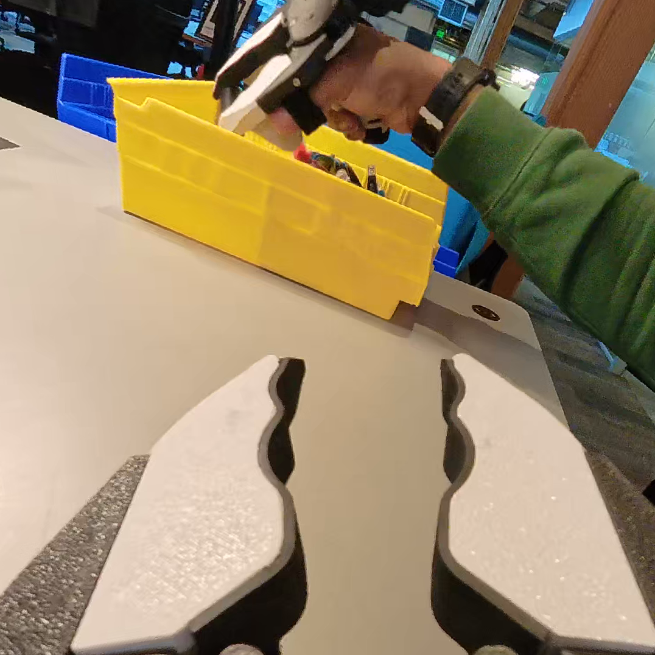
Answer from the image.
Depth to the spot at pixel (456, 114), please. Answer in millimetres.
Somewhere near 423 mm.
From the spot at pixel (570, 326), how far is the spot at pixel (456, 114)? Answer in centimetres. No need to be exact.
Best guess: 345 cm.
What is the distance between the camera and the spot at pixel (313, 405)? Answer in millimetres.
It's about 316 mm away.
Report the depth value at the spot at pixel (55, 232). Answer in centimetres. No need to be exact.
About 41 cm.
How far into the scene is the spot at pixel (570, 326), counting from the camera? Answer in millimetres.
Looks like 3441 mm.
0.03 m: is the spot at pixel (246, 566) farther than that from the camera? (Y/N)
Y
